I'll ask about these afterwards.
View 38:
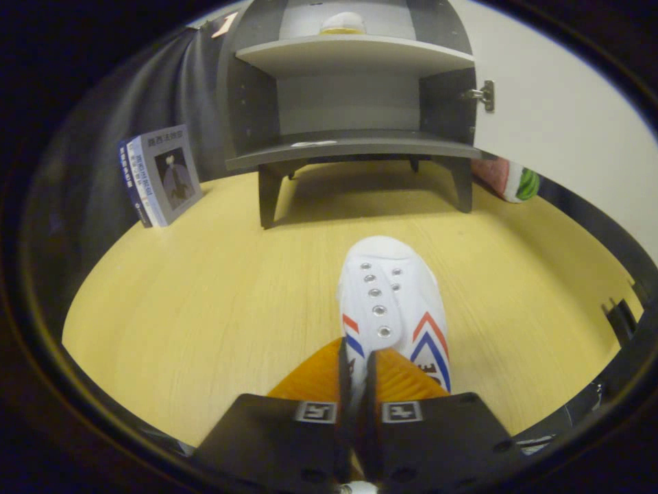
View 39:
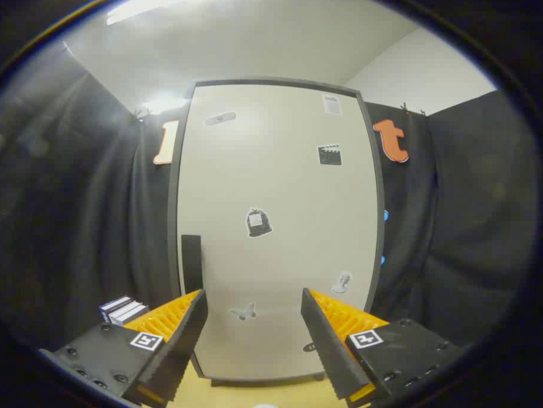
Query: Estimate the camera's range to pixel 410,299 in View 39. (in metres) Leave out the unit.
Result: 0.713
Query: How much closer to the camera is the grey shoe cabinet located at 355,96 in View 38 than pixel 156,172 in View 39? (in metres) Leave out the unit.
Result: 0.450
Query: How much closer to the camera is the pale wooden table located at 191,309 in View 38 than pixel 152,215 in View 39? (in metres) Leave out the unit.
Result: 0.591
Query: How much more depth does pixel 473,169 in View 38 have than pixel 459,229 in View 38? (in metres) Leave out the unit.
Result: 0.163
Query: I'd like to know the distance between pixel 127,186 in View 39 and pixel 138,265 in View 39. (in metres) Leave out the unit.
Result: 0.463
